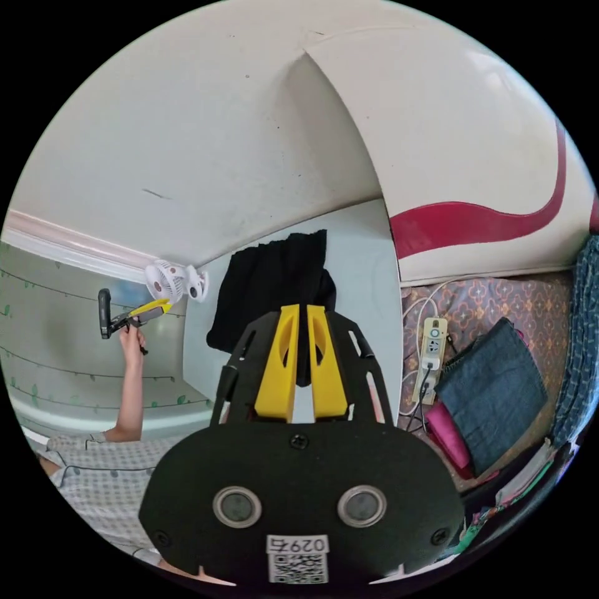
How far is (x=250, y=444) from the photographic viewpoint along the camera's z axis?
0.042m

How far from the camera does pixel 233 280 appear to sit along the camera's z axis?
54.9 centimetres

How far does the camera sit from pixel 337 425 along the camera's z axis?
1.89 inches

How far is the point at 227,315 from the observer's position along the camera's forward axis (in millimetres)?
518

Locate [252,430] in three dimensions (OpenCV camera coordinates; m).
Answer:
(-0.015, 0.041, 0.046)

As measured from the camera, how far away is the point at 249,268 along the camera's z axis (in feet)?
1.684

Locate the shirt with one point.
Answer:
[274,287]

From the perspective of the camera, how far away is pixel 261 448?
4.1cm

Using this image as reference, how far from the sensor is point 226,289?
0.557 m

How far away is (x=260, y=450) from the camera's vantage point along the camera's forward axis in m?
0.041

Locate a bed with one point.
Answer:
(498,300)
